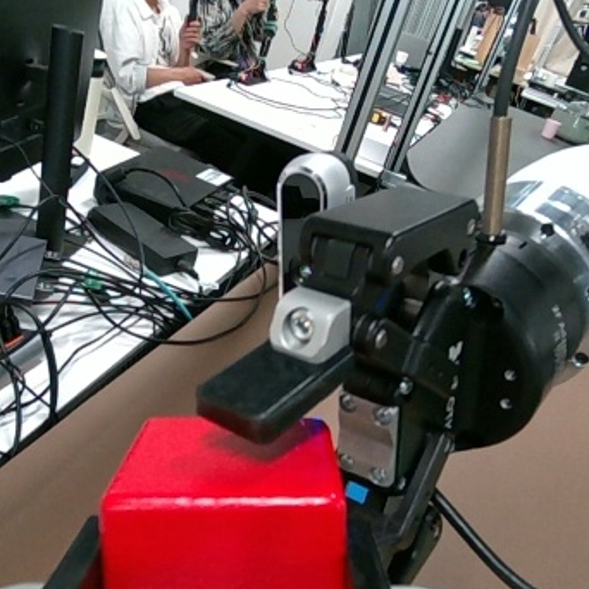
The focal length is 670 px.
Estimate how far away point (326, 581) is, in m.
0.134
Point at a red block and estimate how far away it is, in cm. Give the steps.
Location: (223, 526)
Edges: (104, 561), (345, 561)
Apparent size = 345 − 104 = 241 px
Real size ≈ 4.8 cm
Depth = focal length × real size / apparent size = 670 × 4.8 / 241 = 13.3 cm
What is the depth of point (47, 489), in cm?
65.6
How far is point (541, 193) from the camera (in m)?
0.285
